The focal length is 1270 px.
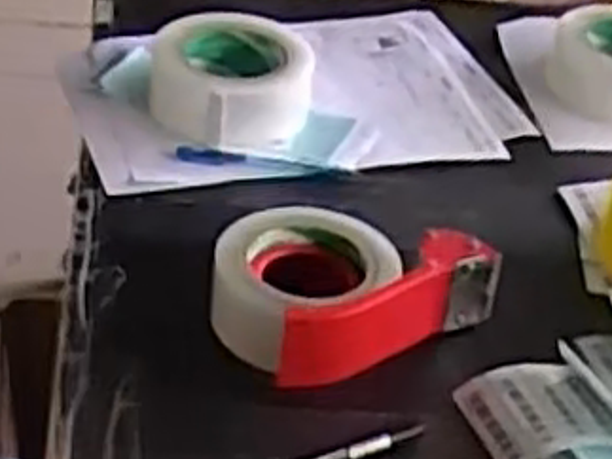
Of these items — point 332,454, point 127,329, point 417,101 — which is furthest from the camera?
point 417,101

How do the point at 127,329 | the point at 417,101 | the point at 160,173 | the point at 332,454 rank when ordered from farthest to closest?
the point at 417,101 → the point at 160,173 → the point at 127,329 → the point at 332,454

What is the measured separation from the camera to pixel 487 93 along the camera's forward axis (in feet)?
3.551

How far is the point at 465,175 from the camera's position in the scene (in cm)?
95.3

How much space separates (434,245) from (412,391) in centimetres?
9.0

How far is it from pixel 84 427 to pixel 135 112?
34.2 centimetres

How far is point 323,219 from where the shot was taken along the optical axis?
83.1cm

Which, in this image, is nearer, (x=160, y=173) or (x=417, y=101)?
(x=160, y=173)

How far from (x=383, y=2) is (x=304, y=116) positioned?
273 millimetres

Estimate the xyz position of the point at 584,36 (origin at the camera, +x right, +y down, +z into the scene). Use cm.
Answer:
(23.4, -16.1, 108.3)

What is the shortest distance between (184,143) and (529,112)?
1.007 ft

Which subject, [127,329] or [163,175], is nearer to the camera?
[127,329]

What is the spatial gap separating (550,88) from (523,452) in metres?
0.436

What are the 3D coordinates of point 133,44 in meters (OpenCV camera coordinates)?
(-0.140, -0.150, 1.032)

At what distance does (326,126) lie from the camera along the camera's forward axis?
0.989 metres

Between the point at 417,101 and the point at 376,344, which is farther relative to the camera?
the point at 417,101

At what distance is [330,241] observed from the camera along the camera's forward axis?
819 millimetres

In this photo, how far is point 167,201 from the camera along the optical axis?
2.972 feet

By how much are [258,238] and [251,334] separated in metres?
0.081

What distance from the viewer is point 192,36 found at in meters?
1.012

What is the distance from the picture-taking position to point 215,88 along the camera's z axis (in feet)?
3.090

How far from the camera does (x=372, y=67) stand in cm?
108.3

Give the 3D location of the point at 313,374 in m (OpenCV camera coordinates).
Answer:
(0.004, 0.088, 0.773)
